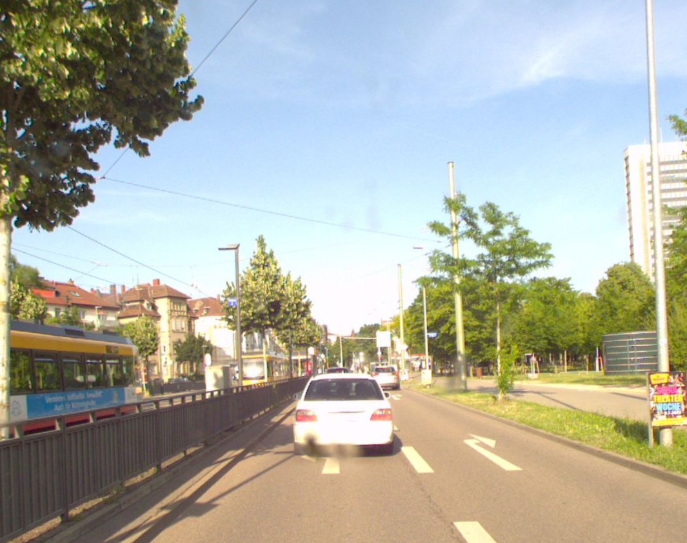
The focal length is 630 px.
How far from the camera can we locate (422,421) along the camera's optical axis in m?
17.1

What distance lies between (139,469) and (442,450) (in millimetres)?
6103

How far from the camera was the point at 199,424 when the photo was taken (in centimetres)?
1050

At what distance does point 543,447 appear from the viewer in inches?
449

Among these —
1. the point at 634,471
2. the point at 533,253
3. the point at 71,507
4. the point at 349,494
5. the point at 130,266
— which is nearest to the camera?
the point at 71,507

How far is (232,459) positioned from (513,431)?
725 centimetres

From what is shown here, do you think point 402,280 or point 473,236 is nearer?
point 473,236

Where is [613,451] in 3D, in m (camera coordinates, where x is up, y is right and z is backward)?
(-2.87, 4.33, -9.86)

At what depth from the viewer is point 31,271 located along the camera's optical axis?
40.4m

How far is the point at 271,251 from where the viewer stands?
26011 mm

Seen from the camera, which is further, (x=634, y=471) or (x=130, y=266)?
(x=130, y=266)

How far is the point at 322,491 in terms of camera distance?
7.68 meters

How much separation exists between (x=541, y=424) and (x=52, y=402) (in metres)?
13.8

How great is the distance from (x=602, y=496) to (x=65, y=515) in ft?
19.3

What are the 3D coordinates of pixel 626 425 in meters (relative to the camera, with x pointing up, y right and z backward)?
(-3.04, 5.63, -12.29)

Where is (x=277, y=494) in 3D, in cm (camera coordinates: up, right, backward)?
(-278, -84, -756)

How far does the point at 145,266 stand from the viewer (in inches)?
1222

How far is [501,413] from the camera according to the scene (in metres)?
17.4

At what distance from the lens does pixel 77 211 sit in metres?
7.13

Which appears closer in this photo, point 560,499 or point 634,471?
point 560,499

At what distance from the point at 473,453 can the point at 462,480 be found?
276 cm

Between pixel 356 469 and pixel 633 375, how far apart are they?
3076 cm

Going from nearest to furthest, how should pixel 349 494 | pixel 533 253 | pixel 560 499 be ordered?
pixel 560 499, pixel 349 494, pixel 533 253
